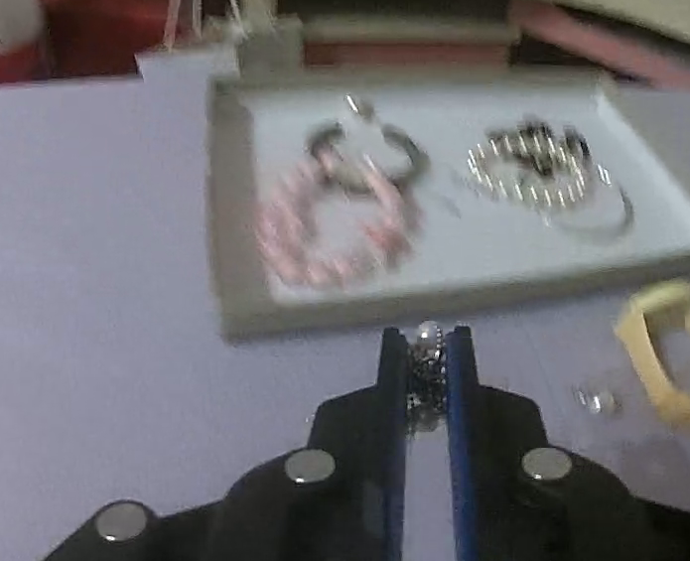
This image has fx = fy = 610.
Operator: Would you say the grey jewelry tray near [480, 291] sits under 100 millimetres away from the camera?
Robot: No
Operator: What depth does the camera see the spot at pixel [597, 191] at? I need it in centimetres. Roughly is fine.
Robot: 37 centimetres
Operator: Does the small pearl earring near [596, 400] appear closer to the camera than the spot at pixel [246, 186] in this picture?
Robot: Yes
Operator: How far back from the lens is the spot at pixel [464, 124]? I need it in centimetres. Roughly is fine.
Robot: 40 centimetres
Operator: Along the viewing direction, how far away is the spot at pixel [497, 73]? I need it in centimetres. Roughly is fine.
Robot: 41 centimetres
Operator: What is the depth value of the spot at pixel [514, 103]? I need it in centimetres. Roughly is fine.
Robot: 42 centimetres
